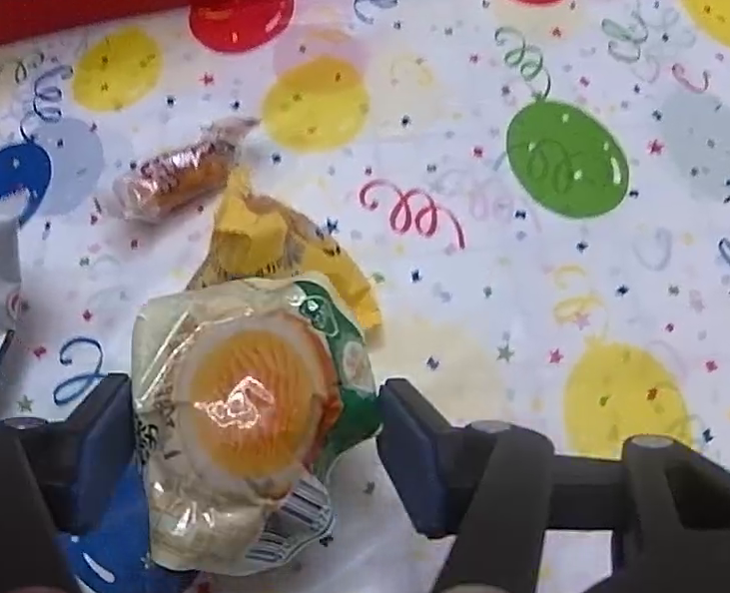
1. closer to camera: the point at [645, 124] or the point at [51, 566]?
The point at [51, 566].
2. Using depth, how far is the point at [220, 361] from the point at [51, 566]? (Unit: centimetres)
7.8 centimetres.
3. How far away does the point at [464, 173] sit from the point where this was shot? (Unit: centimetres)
25.6 centimetres.
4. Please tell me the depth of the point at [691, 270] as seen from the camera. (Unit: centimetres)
23.7 centimetres.
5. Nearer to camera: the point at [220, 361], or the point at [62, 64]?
The point at [220, 361].
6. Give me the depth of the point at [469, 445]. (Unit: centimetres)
10.6 centimetres.
